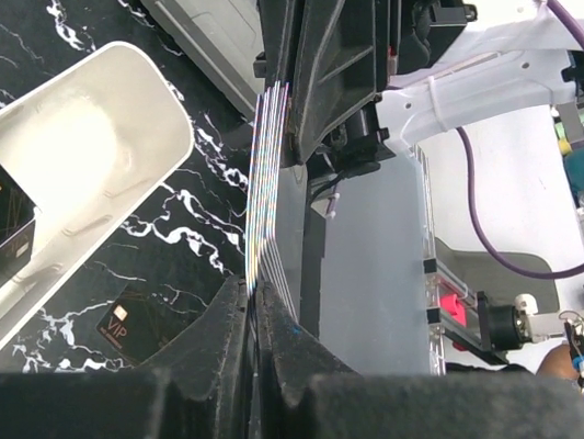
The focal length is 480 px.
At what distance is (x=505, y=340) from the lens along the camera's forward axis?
1153mm

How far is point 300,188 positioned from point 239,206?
0.117m

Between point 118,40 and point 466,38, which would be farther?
point 118,40

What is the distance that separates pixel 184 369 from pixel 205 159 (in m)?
0.465

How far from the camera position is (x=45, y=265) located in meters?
0.331

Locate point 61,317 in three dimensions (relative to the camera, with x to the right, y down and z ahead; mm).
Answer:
(-174, 74, 344)

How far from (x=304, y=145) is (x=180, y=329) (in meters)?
0.295

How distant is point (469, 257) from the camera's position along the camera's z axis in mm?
2261

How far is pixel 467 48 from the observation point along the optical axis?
14.63 inches

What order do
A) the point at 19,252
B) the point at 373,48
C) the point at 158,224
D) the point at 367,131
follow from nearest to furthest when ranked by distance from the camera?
the point at 373,48 < the point at 19,252 < the point at 158,224 < the point at 367,131

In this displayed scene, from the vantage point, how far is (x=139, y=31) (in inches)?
19.17

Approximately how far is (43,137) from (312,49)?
10.40 inches

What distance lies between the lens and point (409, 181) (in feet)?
3.492

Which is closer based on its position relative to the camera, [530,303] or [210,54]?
[210,54]

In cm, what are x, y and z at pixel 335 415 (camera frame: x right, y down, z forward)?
(0.3, 1.3, 3.2)

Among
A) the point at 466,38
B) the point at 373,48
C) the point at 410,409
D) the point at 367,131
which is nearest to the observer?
the point at 410,409

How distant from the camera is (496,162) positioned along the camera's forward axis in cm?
256.8

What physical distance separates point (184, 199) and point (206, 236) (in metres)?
0.045

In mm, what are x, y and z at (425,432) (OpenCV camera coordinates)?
(9, 14, 31)

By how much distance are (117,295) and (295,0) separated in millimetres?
283

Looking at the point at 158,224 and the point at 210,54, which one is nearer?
the point at 158,224

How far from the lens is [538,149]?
8.290 feet

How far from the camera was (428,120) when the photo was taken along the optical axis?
0.544 meters
